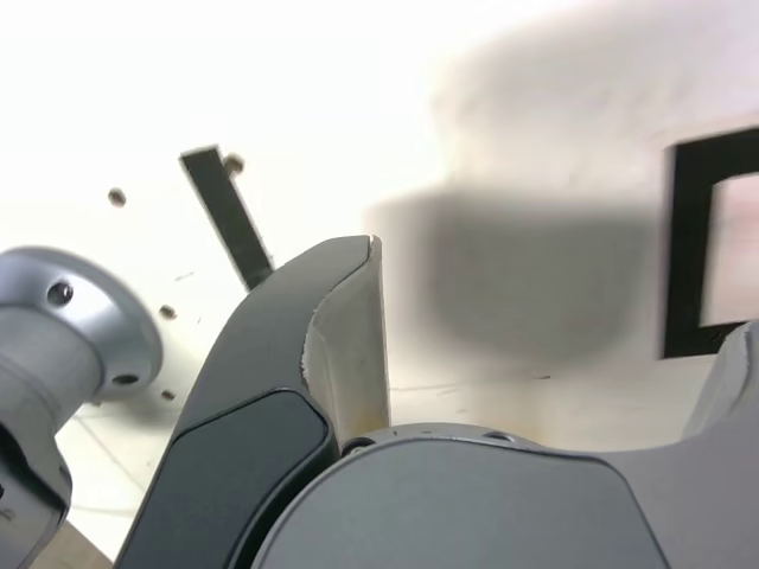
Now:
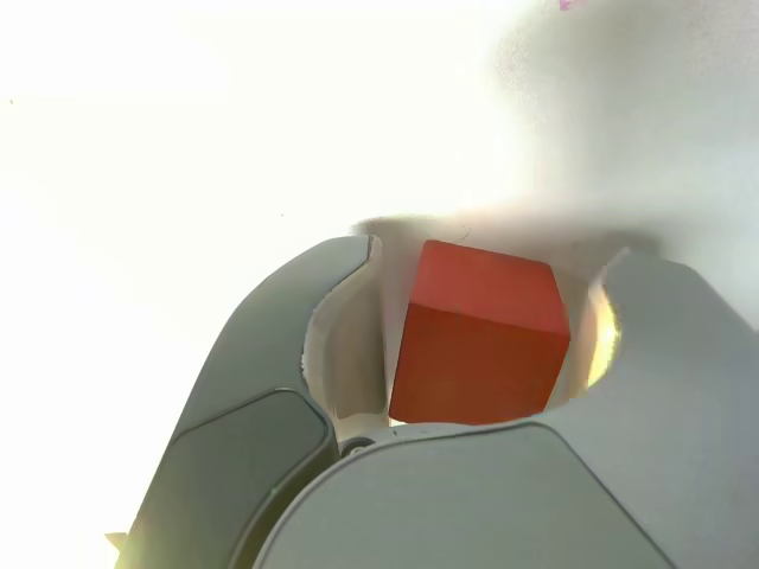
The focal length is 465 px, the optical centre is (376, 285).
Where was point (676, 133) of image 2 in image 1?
out of view
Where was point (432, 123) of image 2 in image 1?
out of view
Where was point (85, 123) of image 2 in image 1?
out of view
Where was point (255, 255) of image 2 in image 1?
out of view
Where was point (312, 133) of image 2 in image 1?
out of view
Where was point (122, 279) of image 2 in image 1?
out of view
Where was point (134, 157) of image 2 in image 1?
out of view
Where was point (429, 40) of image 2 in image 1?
out of view
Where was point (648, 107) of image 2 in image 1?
out of view
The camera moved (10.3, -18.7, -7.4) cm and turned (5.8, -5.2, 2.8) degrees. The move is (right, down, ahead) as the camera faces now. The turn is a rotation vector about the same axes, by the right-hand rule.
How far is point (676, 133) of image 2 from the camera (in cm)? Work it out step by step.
Match in image 1: out of view, so can't triangulate
Estimated depth ≈ 11.8 cm
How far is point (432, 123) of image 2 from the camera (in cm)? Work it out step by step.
Match in image 1: out of view, so can't triangulate
Estimated depth ≈ 12.9 cm
